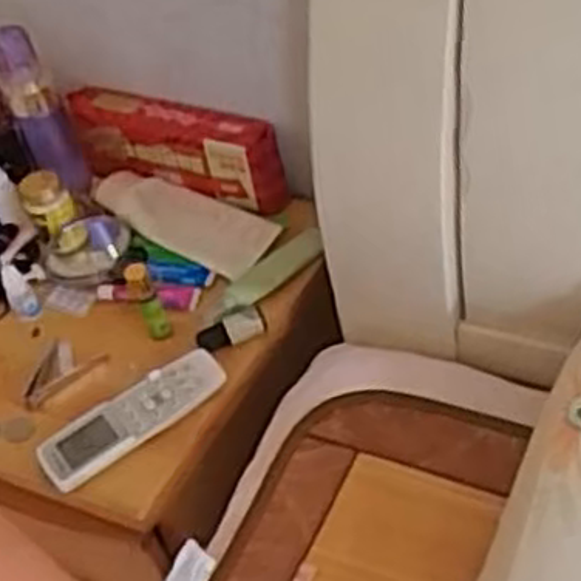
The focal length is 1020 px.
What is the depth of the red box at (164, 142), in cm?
101.0
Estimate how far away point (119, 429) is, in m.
0.821
